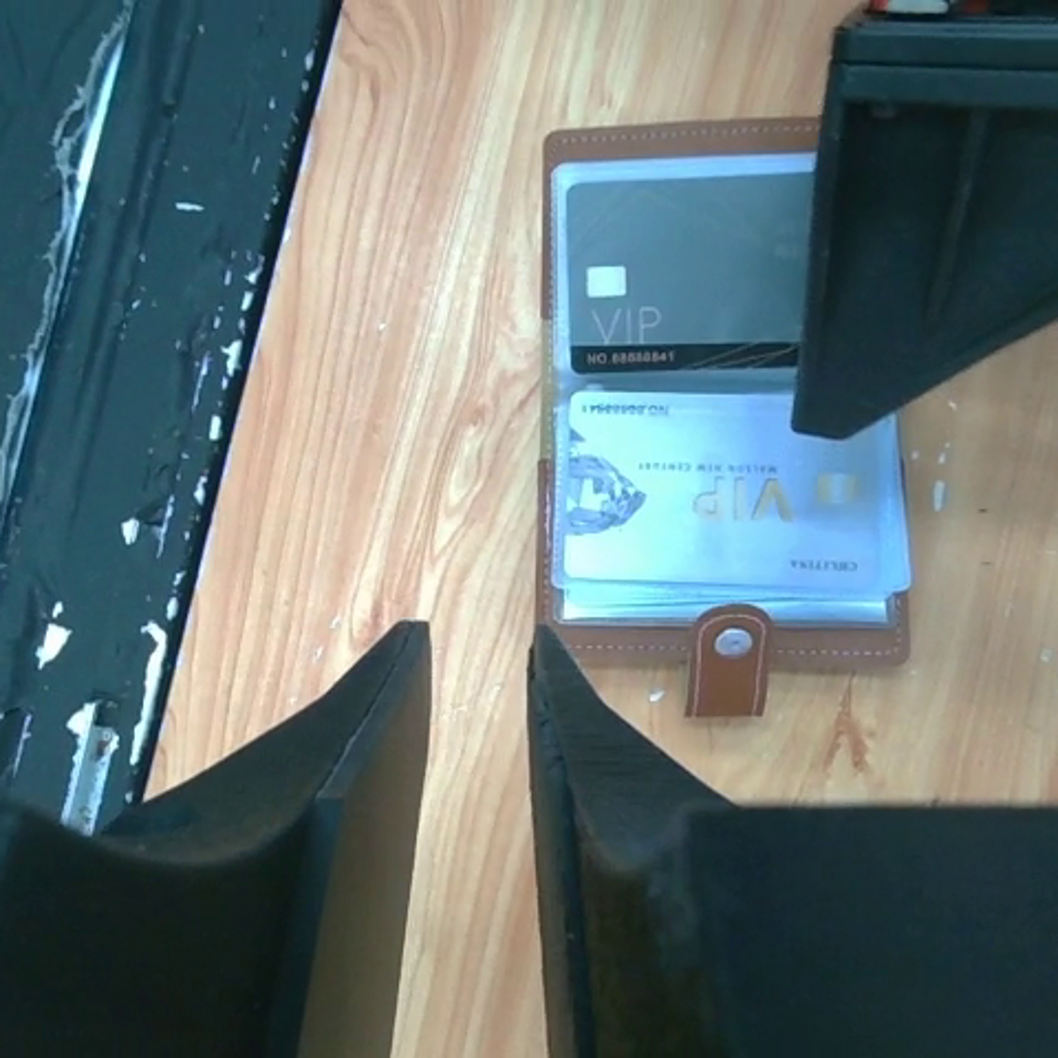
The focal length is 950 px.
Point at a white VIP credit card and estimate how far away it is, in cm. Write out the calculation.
Position in the image: (708, 497)
Opposite edges: (557, 486), (901, 497)
Size in the image = √((901 − 557)² + (497 − 486)²) = 344 px
Physical size ≈ 9.6 cm
Depth = focal length × physical size ÷ size in the image = 950 × 9.6 ÷ 344 = 26.5 cm
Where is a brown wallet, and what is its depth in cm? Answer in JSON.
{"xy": [735, 644], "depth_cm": 24.3}
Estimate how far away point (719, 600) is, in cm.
26.3
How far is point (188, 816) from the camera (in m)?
0.075
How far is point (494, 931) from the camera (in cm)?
28.4
